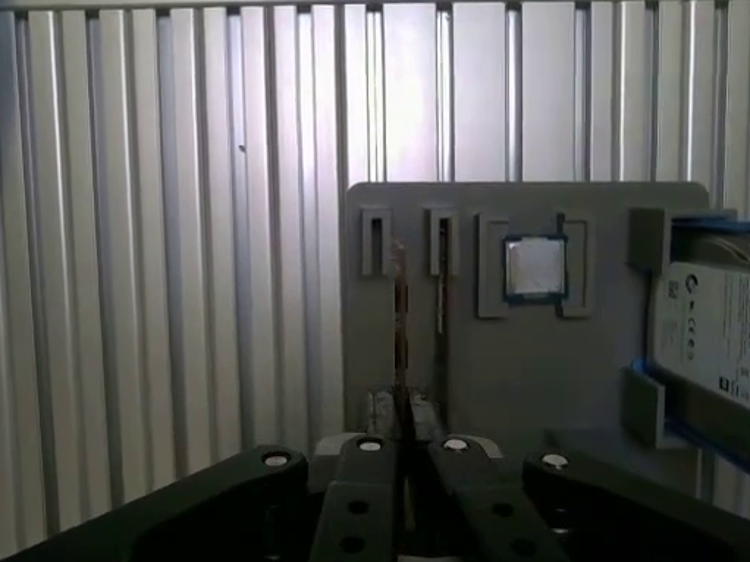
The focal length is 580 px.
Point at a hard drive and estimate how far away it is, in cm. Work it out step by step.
Position in the image: (736, 349)
Edges: (736, 223), (736, 461)
Size in pixels = 461 − 223 = 238 px
Real size ≈ 10.5 cm
Depth = focal length × real size ÷ size in pixels = 580 × 10.5 ÷ 238 = 25.6 cm
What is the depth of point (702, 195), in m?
0.327
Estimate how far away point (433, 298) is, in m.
0.327
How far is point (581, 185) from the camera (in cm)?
32.4
